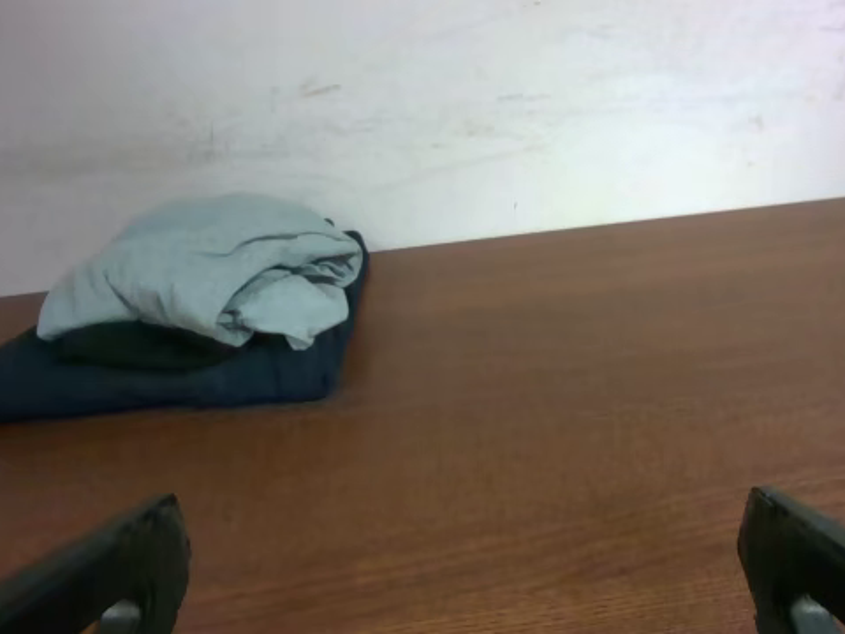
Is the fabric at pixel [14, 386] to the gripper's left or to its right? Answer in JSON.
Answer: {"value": "left"}
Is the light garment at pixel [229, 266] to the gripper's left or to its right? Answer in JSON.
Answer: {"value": "left"}
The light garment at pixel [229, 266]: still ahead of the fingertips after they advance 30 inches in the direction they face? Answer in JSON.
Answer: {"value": false}
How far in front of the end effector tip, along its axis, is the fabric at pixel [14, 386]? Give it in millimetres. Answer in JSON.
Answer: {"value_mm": 254}
